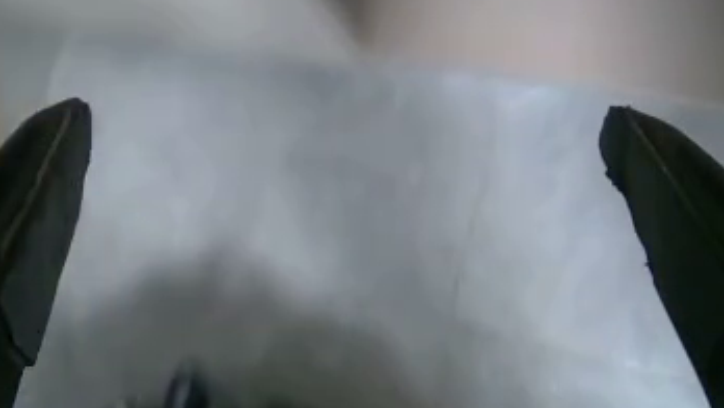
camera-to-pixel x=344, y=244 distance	0.782 metres
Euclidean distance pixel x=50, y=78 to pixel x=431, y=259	0.541 metres
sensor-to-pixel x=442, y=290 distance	0.755 metres
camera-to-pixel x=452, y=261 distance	0.757 metres
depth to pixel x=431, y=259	0.761 metres
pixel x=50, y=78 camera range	0.852 metres
